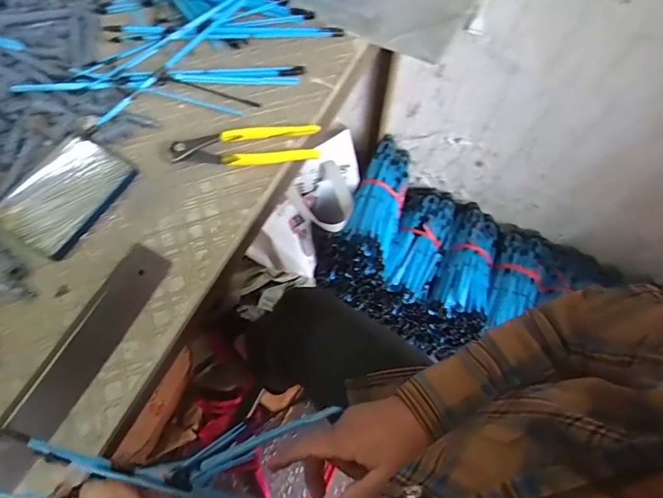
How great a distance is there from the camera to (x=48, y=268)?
0.404m

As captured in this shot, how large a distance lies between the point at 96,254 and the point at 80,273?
2.4cm

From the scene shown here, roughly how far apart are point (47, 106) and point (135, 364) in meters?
0.314

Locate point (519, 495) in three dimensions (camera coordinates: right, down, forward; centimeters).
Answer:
(9.4, 12.3, 20.8)

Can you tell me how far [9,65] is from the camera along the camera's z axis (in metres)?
0.475

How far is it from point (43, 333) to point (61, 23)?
39.1cm

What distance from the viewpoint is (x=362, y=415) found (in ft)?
1.182

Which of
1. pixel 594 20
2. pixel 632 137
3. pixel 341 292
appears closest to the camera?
pixel 594 20

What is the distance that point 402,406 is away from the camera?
0.363m

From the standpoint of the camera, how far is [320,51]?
0.542 metres

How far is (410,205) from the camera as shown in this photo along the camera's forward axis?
1022mm

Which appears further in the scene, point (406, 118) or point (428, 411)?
point (406, 118)

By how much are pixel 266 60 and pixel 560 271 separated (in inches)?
29.23

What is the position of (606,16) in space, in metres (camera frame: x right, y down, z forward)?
(0.367, -0.310, 0.556)

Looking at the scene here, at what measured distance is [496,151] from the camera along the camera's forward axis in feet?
2.747

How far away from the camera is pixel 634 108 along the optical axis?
0.642 m

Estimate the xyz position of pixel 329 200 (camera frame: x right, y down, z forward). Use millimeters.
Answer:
(-5, -104, 890)

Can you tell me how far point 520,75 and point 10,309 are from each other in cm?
76.3

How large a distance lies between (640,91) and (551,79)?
12.3 cm

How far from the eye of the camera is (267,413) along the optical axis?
41.03 inches

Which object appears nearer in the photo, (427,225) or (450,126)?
(450,126)

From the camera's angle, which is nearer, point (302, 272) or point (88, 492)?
point (88, 492)

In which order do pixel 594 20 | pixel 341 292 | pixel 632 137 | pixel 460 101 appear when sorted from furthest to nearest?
1. pixel 341 292
2. pixel 460 101
3. pixel 632 137
4. pixel 594 20
